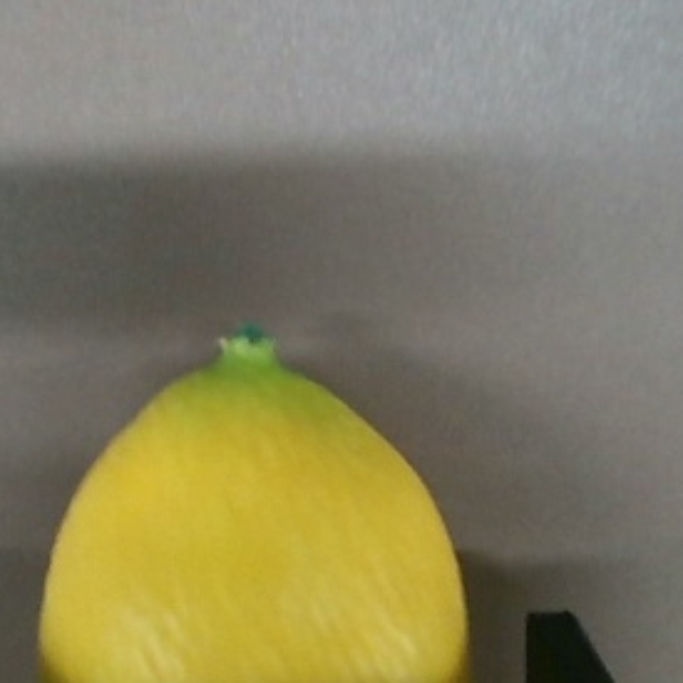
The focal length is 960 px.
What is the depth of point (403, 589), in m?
0.127
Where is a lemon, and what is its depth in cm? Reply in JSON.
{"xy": [257, 624], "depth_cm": 12.0}
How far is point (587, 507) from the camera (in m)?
0.157
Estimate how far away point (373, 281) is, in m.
0.153
